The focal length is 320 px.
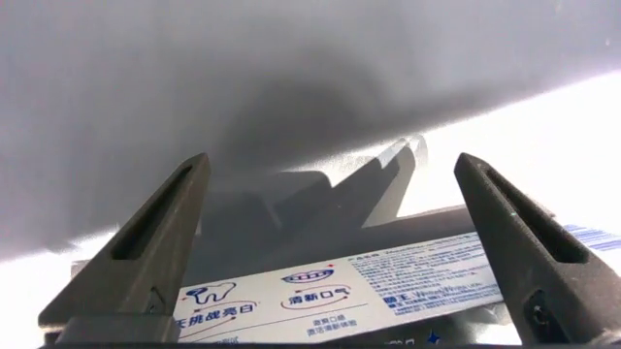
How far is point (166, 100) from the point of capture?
5.69 inches
